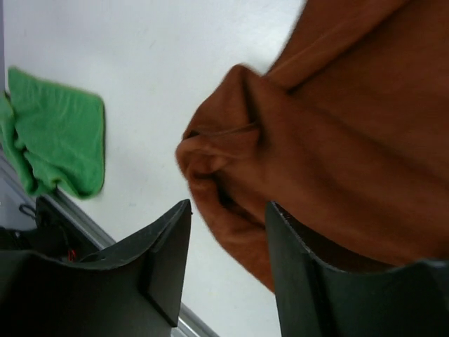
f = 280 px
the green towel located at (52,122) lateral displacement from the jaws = 28.4 centimetres to the left
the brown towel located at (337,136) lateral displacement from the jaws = 8.6 centimetres to the right
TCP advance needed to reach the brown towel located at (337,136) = 7.8 centimetres
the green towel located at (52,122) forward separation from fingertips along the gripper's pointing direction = 26.0 centimetres
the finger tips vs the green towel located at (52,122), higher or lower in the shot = lower
